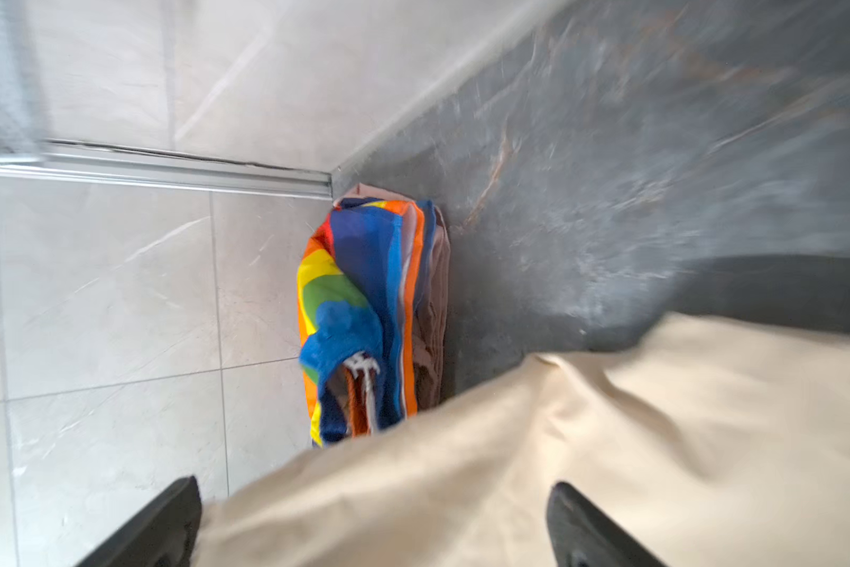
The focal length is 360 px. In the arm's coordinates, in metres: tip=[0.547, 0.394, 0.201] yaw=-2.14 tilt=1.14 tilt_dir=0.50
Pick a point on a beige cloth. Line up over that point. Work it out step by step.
Beige cloth: at (728, 435)
Spot straight below the gripper: (665, 403)
Error right in the image ≈ 0.021 m
Error up in the image ≈ -0.007 m
Image right, in the arm's axes = (cos(yaw), sin(yaw)) = (cos(-2.14), sin(-2.14)) = (-0.539, -0.842)
Image up, in the arm's axes = (-sin(yaw), cos(yaw)) = (0.842, -0.539)
Move = error right × image right + error up × image up = 0.021 × (-0.539, -0.842) + (-0.007) × (0.842, -0.539) = (-0.017, -0.014) m
Goal = tip + move = (0.547, 0.394) + (-0.017, -0.014) = (0.530, 0.380) m
Length of the move = √((-0.017)² + (-0.014)²) = 0.022 m
Lined up before the move (within 0.02 m)? 0.022 ≥ 0.02, so no
